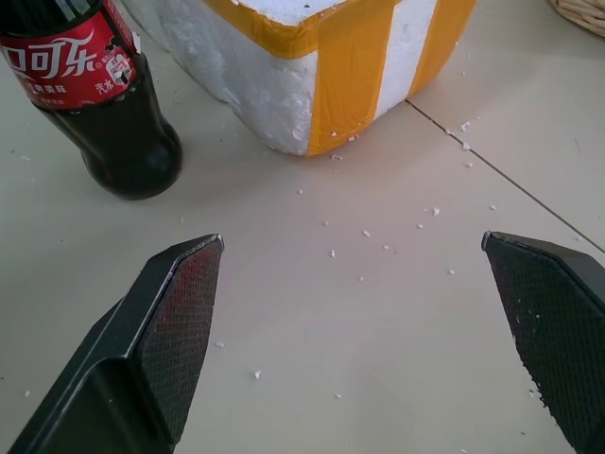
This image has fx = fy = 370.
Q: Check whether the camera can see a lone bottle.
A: yes
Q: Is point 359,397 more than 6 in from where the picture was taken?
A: yes
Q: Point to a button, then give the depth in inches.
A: This image doesn't seem to have a button in it.
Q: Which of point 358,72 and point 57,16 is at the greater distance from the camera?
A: point 358,72
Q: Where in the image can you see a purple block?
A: I don't see any purple block in this image.
